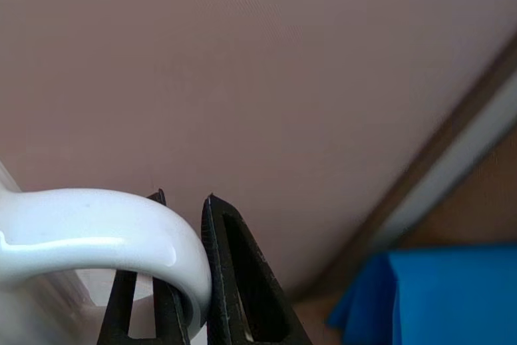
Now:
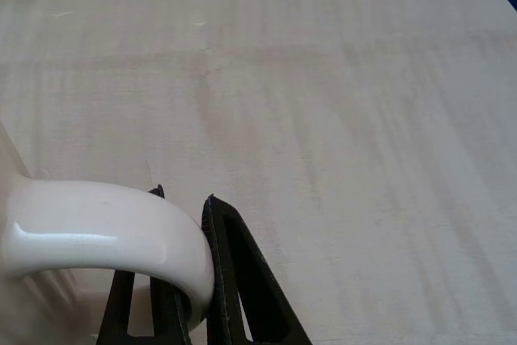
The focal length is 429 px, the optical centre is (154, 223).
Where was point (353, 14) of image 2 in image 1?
out of view
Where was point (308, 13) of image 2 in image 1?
out of view
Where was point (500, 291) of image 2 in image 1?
out of view
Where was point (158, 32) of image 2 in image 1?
out of view
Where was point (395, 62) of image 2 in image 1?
out of view
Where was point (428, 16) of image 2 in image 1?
out of view
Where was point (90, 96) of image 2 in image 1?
out of view
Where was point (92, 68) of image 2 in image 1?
out of view
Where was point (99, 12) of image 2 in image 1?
out of view
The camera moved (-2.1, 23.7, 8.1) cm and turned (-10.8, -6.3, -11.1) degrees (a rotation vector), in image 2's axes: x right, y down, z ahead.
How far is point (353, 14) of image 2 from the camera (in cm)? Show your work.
In image 1: out of view, so can't triangulate
Depth ≈ 20.7 cm
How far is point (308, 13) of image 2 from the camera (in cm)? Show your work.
In image 1: out of view, so can't triangulate
Depth ≈ 20.9 cm
